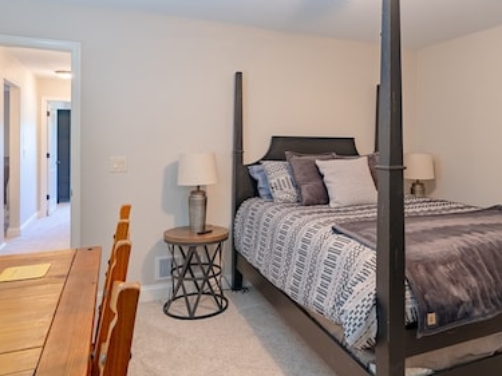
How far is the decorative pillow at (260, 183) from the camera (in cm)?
343.2
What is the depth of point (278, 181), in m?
3.307
